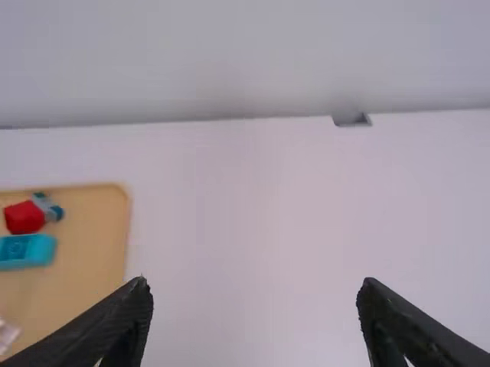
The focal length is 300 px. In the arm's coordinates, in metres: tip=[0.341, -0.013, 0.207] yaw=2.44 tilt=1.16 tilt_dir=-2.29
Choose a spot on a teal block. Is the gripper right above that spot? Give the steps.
Teal block: pixel (27, 250)
Going straight down, the gripper lands: below the image
Gap right in the image ~ -0.242 m
Gap up in the image ~ 0.123 m
Image right, in the arm's axes = (cos(yaw), sin(yaw)) = (cos(2.44), sin(2.44)) = (-0.764, 0.645)
Image up, in the arm's axes = (-sin(yaw), cos(yaw)) = (-0.645, -0.764)
Move = gap right * image right + gap up * image up = -0.242 * (-0.764, 0.645) + 0.123 * (-0.645, -0.764) = (0.106, -0.250) m
Target = tip + move = (0.341, -0.013) + (0.106, -0.250) = (0.447, -0.263) m
Length of the move = sqrt(0.106**2 + (-0.250)**2) = 0.272 m
Lined up (within 0.02 m)? 0.272 >= 0.02, so no
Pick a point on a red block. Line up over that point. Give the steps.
Red block: pixel (25, 217)
Going straight down, the gripper lands: below the image
Gap right in the image ~ -0.258 m
Gap up in the image ~ 0.161 m
Image right, in the arm's axes = (cos(yaw), sin(yaw)) = (cos(2.44), sin(2.44)) = (-0.764, 0.645)
Image up, in the arm's axes = (-sin(yaw), cos(yaw)) = (-0.645, -0.764)
Move = gap right * image right + gap up * image up = -0.258 * (-0.764, 0.645) + 0.161 * (-0.645, -0.764) = (0.093, -0.289) m
Target = tip + move = (0.341, -0.013) + (0.093, -0.289) = (0.434, -0.302) m
Length of the move = sqrt(0.093**2 + (-0.289)**2) = 0.304 m
Already lined up (within 0.02 m)? 0.304 >= 0.02, so no
